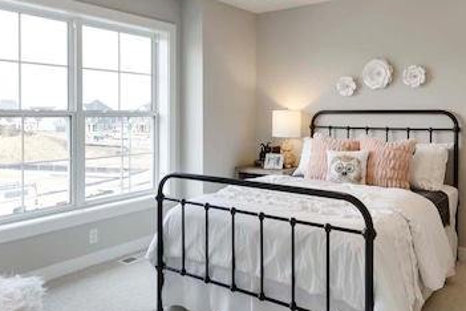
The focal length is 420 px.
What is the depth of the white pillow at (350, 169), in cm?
343.8
